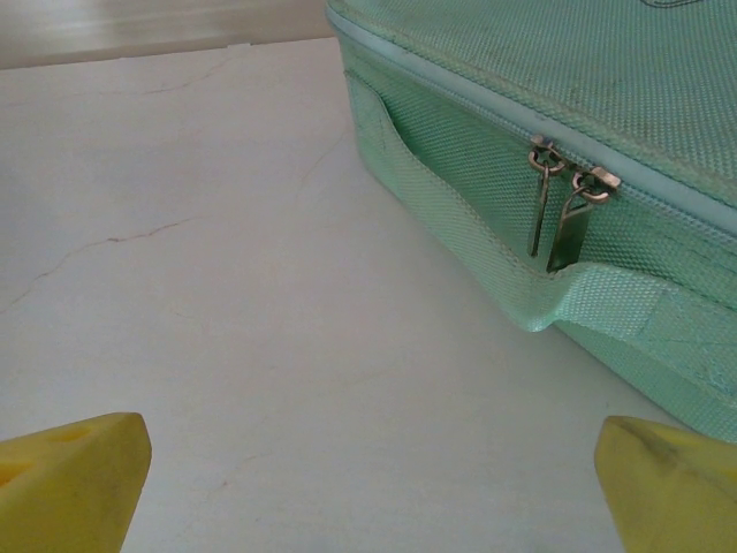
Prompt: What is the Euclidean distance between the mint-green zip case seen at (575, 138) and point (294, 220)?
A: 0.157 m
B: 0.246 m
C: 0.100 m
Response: A

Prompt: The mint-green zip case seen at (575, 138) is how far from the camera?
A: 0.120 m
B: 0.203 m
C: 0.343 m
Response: A

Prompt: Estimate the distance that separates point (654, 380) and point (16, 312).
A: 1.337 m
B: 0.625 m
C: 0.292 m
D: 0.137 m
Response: C

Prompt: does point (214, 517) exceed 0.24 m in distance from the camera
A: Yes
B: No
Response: B

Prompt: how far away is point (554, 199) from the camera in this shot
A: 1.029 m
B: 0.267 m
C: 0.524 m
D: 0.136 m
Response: D

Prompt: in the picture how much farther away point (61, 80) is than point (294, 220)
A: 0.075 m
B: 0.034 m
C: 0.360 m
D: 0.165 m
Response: D

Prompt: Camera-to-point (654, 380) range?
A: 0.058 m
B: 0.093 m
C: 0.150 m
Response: C

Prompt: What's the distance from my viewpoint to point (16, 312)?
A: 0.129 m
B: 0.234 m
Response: B

